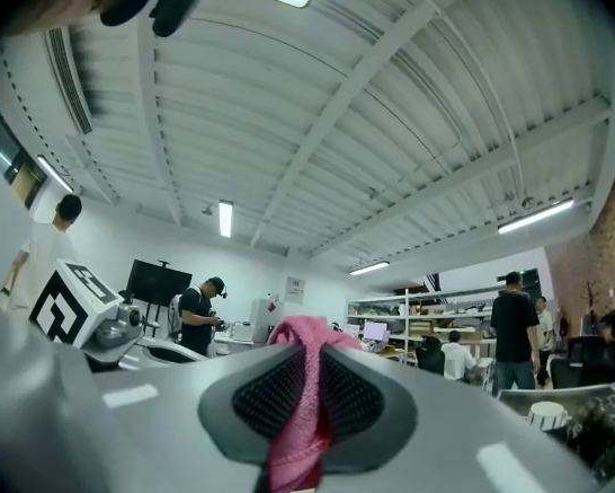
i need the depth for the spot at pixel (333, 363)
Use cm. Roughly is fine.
8 centimeters.
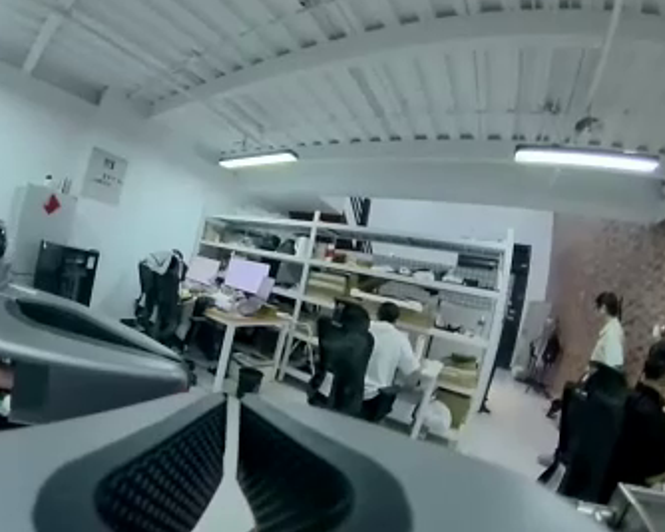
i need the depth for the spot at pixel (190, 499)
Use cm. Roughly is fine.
8 centimeters.
